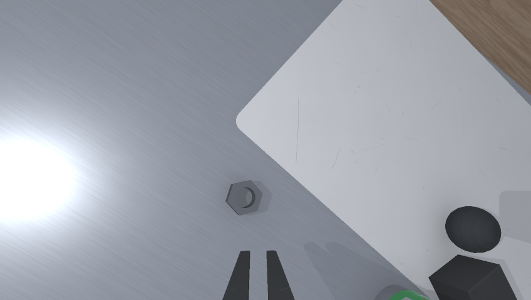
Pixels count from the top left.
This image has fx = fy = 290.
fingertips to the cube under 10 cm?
No.
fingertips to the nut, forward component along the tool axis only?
Roughly 7.1 cm.
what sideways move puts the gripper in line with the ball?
Right: 19.0 cm.
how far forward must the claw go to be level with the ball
Roughly 7.3 cm.
